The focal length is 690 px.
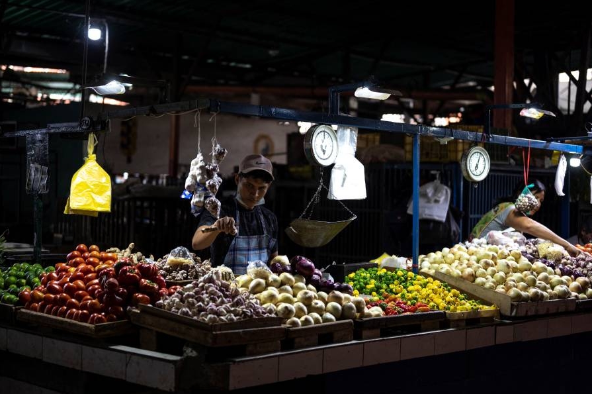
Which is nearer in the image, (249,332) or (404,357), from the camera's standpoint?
(249,332)

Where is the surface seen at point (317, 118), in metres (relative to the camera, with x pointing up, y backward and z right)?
(0.55, -4.86, 0.15)

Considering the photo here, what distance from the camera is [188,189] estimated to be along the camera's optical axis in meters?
4.60

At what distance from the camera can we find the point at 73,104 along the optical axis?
517 inches

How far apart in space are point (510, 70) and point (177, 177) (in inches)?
324

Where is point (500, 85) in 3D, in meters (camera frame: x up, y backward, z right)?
(1.60, -9.92, 2.93)

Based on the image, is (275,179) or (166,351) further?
(275,179)

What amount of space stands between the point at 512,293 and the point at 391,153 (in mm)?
5423

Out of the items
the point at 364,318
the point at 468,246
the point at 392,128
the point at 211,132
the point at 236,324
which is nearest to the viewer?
the point at 236,324

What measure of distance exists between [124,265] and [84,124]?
1.57m

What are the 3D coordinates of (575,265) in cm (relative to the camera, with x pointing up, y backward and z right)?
(-62, -633, 255)

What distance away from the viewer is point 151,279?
404 centimetres

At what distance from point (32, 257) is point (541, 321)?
4107 millimetres

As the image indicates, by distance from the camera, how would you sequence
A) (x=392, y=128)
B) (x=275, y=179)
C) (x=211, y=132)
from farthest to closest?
(x=211, y=132) > (x=275, y=179) > (x=392, y=128)

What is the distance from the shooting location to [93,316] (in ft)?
12.2

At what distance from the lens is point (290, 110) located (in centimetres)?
459

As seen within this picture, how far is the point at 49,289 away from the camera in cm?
413

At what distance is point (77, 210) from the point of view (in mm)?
5240

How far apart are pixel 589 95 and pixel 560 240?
611 cm

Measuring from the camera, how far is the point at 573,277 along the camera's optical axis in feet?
19.6

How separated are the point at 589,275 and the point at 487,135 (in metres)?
1.51

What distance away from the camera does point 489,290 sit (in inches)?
202

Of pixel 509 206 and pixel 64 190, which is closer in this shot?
pixel 509 206
